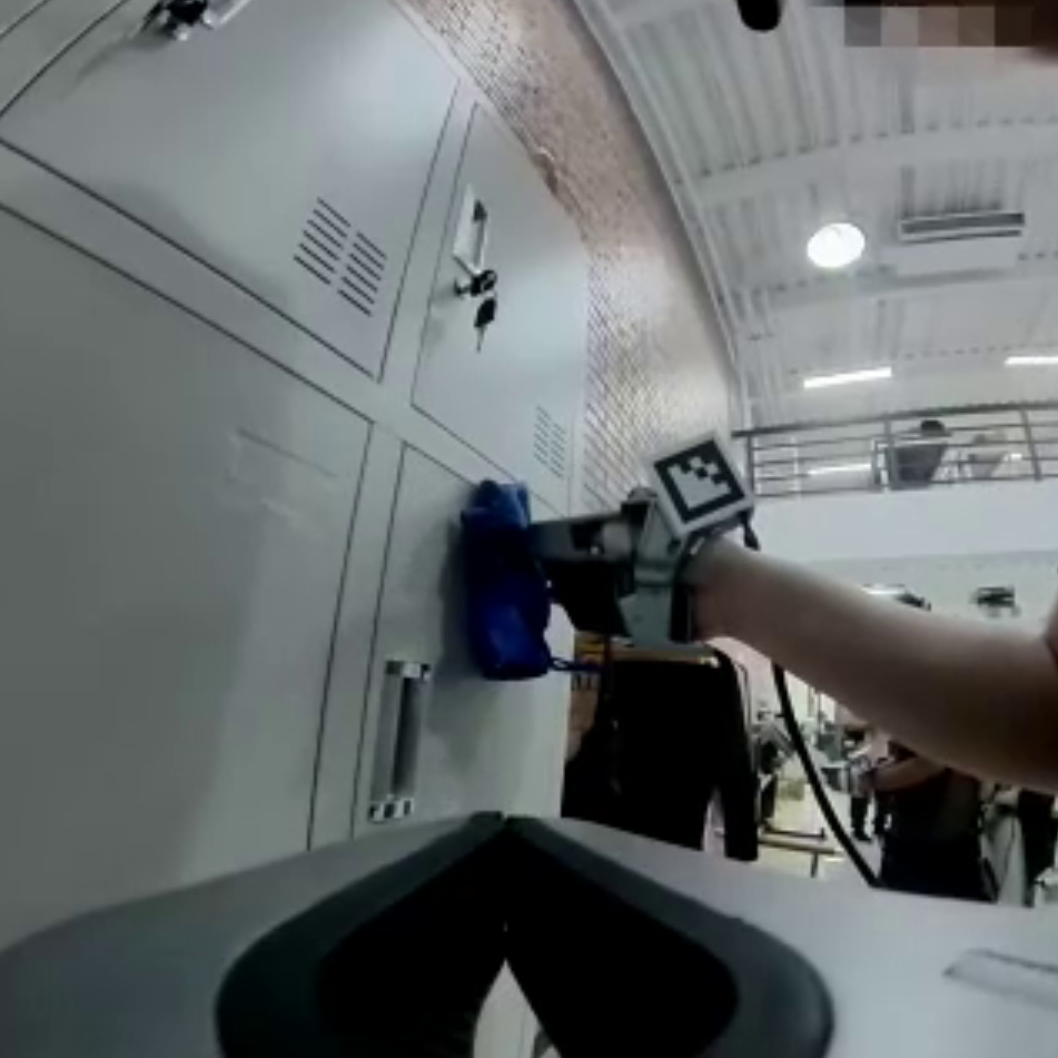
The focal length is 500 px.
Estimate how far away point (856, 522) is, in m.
4.212
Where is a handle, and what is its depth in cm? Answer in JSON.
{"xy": [395, 742], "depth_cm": 31.8}
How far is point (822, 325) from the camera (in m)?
4.185
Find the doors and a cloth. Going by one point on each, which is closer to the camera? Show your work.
Doors: at (71, 602), depth ~ 16.9 cm
Cloth: at (495, 589), depth ~ 38.8 cm
Comparison: 16.9 < 38.8
Closer to the camera: doors
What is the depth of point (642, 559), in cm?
35.2
